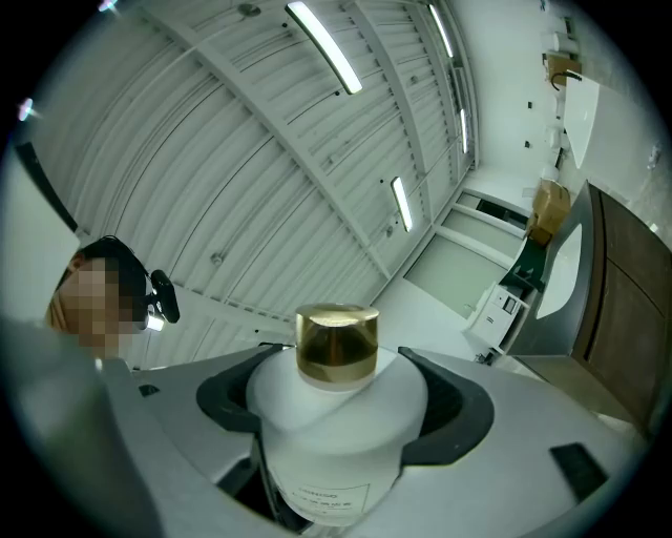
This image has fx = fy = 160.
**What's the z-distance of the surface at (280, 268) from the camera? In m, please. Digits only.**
2.11

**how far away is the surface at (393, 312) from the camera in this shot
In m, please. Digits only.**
3.58

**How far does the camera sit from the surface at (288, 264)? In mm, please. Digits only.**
2148

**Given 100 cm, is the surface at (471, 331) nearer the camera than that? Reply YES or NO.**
NO

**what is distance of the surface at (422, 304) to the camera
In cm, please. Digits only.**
332

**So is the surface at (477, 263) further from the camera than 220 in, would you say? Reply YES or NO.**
NO

